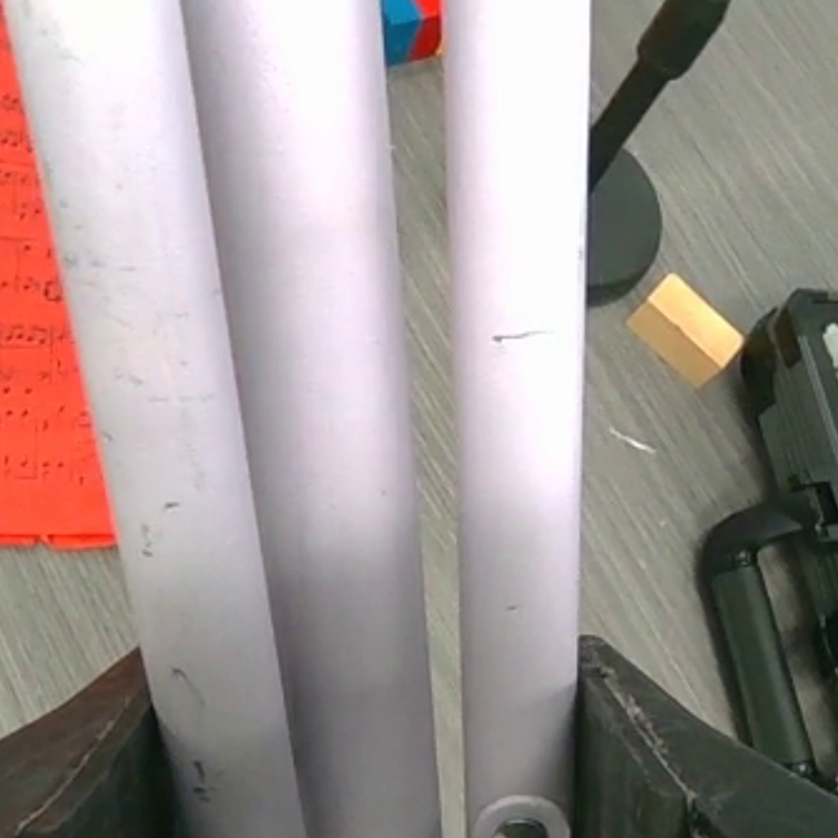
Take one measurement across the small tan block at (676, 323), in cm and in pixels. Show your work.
Physical size ≈ 4.9 cm
Opposite edges: (649, 297), (724, 368)
Size in the image = √((724 − 649)² + (368 − 297)²) = 103 px
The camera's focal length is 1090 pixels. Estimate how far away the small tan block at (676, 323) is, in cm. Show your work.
Distance from the camera = focal length × physical size ÷ size in the image = 1090 × 4.9 ÷ 103 = 51.9 cm
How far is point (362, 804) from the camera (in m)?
0.127
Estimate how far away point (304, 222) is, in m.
0.103
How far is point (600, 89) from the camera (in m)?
0.592
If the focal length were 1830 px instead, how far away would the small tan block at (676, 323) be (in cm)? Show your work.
Distance from the camera = focal length × physical size ÷ size in the image = 1830 × 4.9 ÷ 103 = 87.1 cm
